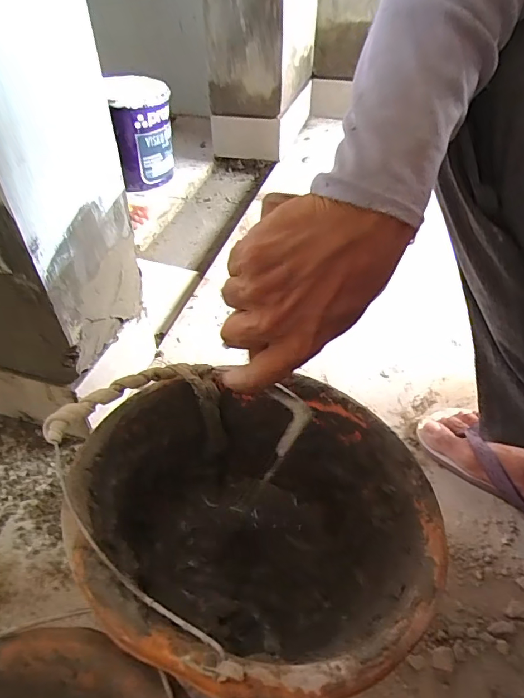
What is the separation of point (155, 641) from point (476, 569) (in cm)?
34.9

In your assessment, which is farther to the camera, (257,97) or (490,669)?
(257,97)

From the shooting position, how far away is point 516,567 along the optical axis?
0.443m

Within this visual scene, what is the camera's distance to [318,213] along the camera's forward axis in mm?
252

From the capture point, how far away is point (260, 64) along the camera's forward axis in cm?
103.0

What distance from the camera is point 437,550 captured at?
0.959ft

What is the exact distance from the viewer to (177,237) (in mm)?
915

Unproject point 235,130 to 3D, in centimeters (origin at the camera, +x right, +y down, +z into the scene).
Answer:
(-6.2, -50.0, 105.0)

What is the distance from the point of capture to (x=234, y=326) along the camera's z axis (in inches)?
11.34

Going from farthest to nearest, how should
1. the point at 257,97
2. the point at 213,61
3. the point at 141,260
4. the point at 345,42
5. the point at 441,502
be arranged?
the point at 345,42 → the point at 257,97 → the point at 213,61 → the point at 141,260 → the point at 441,502

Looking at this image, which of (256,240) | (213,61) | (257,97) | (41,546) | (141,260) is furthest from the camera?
(257,97)

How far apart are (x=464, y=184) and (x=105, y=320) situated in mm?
370

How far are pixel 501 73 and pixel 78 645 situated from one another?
41.4 cm

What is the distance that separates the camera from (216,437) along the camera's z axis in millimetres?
396

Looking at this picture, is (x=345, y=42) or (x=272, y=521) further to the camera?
(x=345, y=42)

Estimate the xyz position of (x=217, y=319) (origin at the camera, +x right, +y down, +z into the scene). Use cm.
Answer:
(-7.0, -4.6, 70.4)

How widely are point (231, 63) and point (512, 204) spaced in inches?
34.59

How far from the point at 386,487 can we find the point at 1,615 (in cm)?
37.1

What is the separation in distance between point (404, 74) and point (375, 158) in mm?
47

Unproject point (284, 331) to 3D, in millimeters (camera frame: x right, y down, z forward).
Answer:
(13, -10, 265)

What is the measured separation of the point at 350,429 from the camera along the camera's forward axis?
0.383 metres

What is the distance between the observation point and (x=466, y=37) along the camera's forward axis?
0.241 meters

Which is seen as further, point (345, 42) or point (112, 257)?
point (345, 42)
